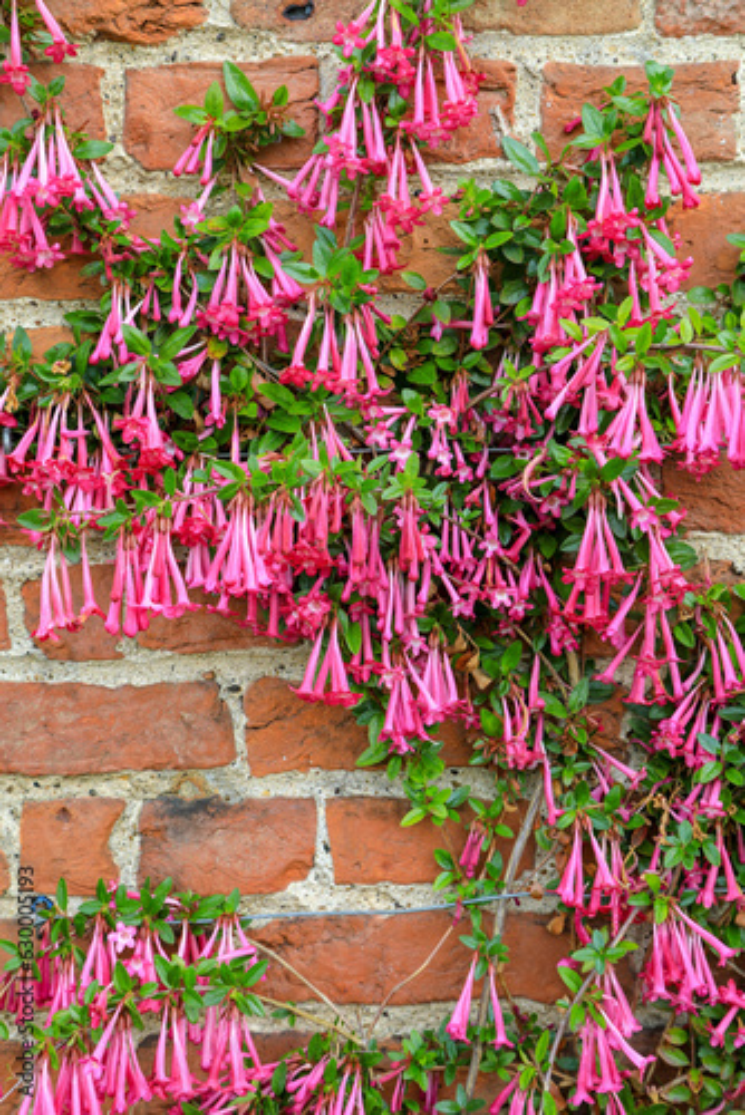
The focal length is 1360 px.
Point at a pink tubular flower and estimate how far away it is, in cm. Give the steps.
Pixel: (462, 1009)
Edges: (456, 1040), (473, 957)
Size in pixels = sqrt((473 - 456)**2 + (1040 - 957)**2) = 85 px
Real size ~ 5.4 cm
Distance from the camera = focal length * real size / size in pixels = 1360 * 5.4 / 85 = 86.4 cm
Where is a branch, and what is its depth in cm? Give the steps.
Pixel: (500, 926)
Edges: (467, 1096), (540, 781)
Size in pixels = sqrt((540 - 467)**2 + (1096 - 781)**2) = 323 px
Real size ~ 21.5 cm
Distance from the camera = focal length * real size / size in pixels = 1360 * 21.5 / 323 = 90.5 cm
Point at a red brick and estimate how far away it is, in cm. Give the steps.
Pixel: (400, 955)
Edges: (253, 935), (560, 957)
Size in pixels = sqrt((560 - 253)**2 + (957 - 935)**2) = 308 px
Real size ~ 20.7 cm
Distance from the camera = focal length * real size / size in pixels = 1360 * 20.7 / 308 = 91.4 cm
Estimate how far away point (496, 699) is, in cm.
90.2
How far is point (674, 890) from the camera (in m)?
0.917
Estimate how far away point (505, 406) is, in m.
0.857
